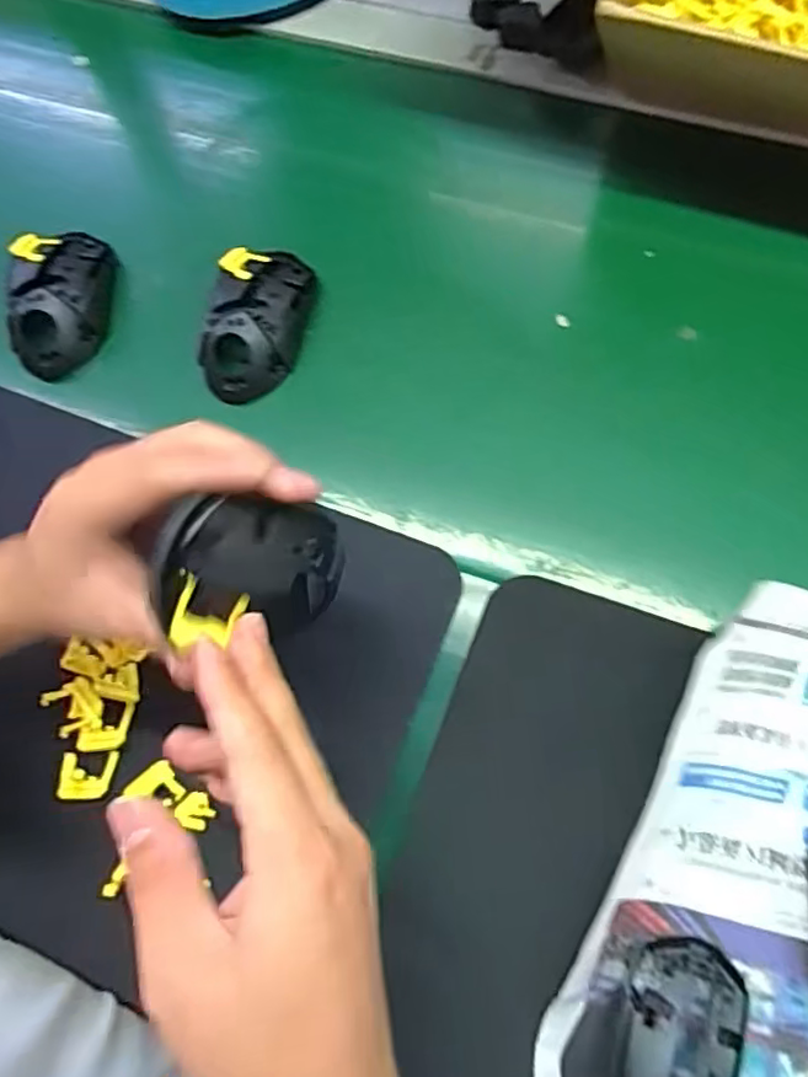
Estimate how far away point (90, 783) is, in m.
0.393
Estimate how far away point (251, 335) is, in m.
0.467
